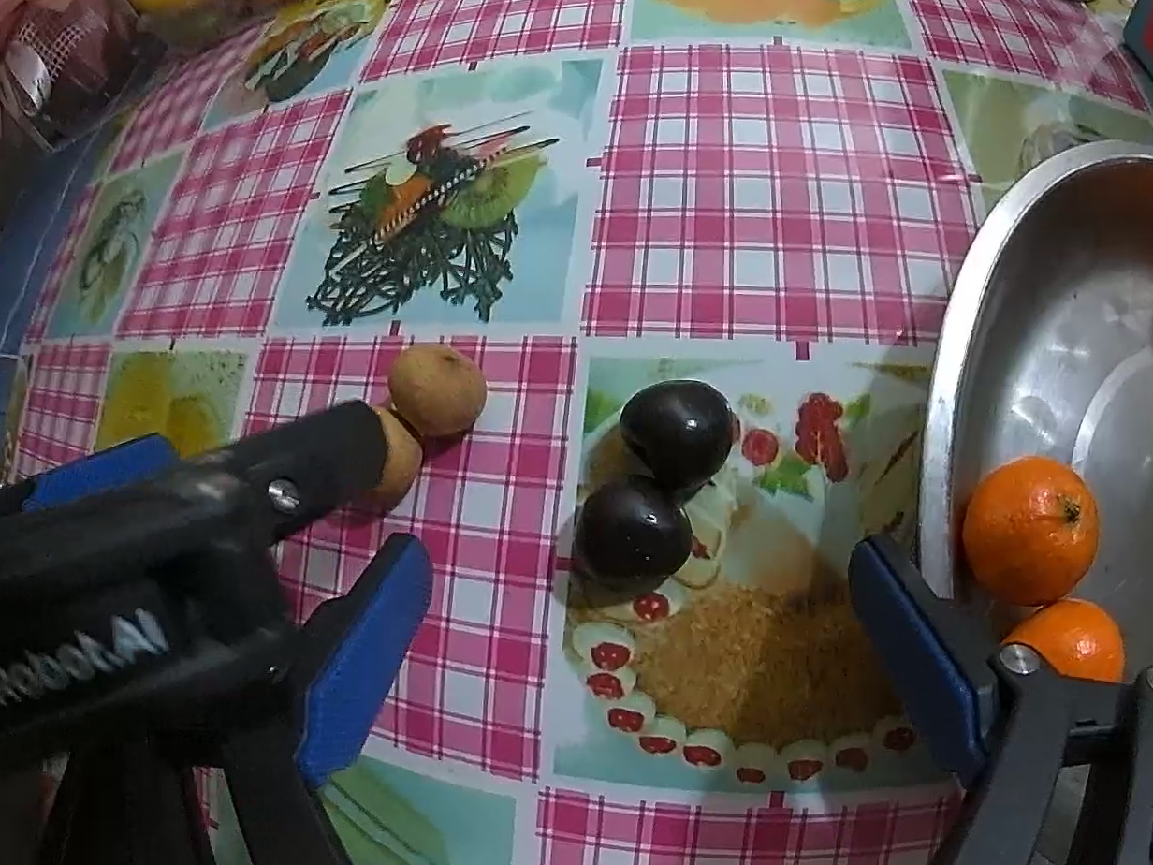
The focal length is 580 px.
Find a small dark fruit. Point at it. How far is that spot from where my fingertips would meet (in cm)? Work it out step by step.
Where the fingertips would meet: at (641, 542), depth ≈ 12.9 cm
Small dark fruit: at (677, 427), depth ≈ 12.9 cm
Forward = object depth − fingertip depth = 12.9 − 12.9 = 0.0 cm
Right of the fingertips ≈ 0.8 cm
Down from the fingertips ≈ -2.7 cm
Distance = √(forward² + right² + down²) = √(0.0² + 0.8² + (-2.7)²) = 2.8 cm
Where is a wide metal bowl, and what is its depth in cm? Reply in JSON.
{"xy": [1077, 346], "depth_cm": 13.7}
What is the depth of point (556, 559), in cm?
14.2
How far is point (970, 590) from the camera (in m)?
0.113
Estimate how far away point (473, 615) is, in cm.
13.9
